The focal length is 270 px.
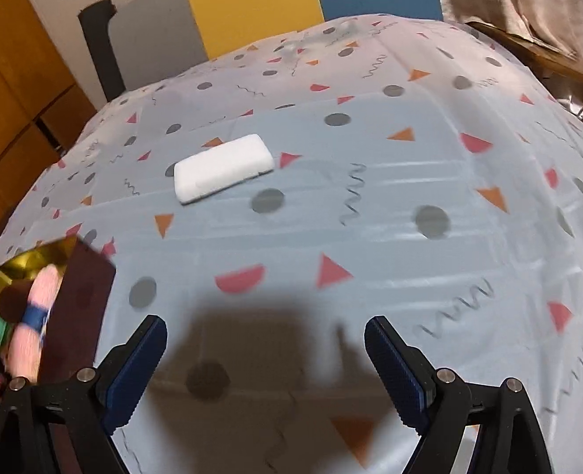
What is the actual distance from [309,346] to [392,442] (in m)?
0.081

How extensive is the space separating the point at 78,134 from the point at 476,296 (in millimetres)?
1576

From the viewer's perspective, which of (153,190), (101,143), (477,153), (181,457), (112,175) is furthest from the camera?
(101,143)

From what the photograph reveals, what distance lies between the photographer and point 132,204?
28.0 cm

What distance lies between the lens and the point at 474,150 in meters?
0.220

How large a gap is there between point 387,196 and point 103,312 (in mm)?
266

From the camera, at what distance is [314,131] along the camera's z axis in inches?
11.33

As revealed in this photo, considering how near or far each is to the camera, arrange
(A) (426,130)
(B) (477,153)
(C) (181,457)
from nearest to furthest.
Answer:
(C) (181,457), (B) (477,153), (A) (426,130)

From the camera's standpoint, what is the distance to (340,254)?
192 millimetres

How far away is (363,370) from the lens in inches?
5.61

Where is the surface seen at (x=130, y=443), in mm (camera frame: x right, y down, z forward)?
(-109, 146, 124)

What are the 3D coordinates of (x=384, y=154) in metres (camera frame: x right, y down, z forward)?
(0.091, -0.079, 0.244)

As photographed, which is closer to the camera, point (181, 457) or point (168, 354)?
point (181, 457)

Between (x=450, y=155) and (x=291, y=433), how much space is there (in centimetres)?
26.5

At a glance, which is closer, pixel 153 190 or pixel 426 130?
pixel 426 130

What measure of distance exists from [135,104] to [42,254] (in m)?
0.447

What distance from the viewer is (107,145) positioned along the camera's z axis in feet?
1.477

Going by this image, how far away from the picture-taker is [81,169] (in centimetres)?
42.0

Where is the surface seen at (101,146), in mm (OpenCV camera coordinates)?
(-399, -197, 452)

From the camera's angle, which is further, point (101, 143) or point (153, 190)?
point (101, 143)

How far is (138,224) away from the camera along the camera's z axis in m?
0.255

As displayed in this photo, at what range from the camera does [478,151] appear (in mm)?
216

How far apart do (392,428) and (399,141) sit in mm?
249
